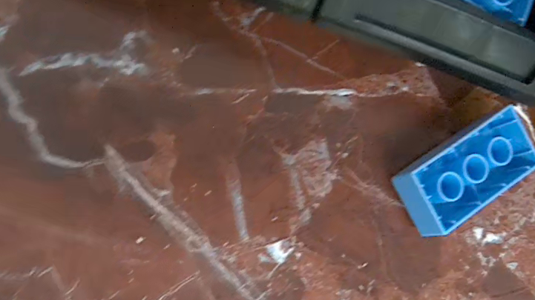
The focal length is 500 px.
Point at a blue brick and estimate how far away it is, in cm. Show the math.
Pixel: (455, 180)
Endpoints: (409, 212), (530, 135)
Apparent size = sqrt((530 - 409)^2 + (212 - 135)^2) = 143 px
Real size: about 7.1 cm
Distance from the camera = focal length * real size / apparent size = 500 * 7.1 / 143 = 24.8 cm
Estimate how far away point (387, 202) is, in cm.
25.1
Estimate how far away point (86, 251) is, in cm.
22.0
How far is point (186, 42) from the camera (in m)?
0.235
